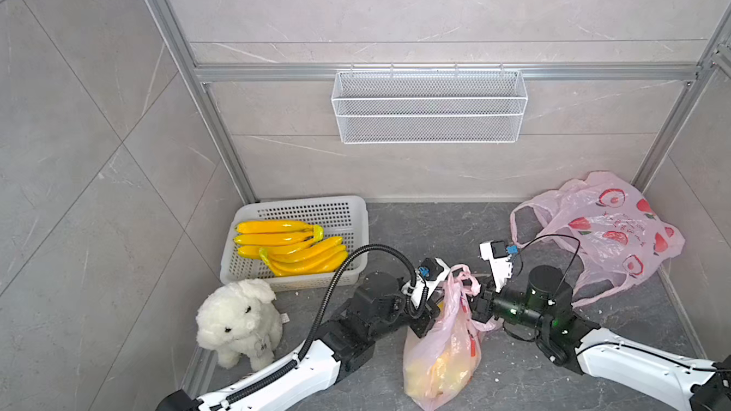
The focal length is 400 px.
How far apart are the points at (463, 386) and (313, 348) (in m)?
0.364
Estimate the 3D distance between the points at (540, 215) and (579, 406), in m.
0.516
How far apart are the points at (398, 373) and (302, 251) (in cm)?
41.4
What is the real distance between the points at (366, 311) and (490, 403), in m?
0.420
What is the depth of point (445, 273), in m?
0.681
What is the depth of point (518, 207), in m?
1.156
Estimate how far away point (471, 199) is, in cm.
126.4
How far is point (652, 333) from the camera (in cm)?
96.1
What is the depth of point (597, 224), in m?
1.074
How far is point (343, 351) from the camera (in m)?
0.578
